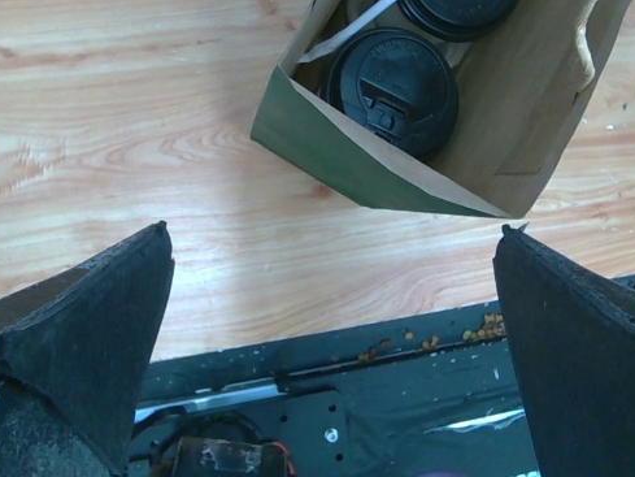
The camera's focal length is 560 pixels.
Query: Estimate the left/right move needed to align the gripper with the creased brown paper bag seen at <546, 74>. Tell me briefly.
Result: 10.3 centimeters right, roughly.
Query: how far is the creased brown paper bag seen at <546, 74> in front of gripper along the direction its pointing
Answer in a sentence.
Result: The creased brown paper bag seen at <546, 74> is 12.9 centimeters ahead.
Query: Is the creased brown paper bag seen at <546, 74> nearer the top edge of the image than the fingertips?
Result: Yes.
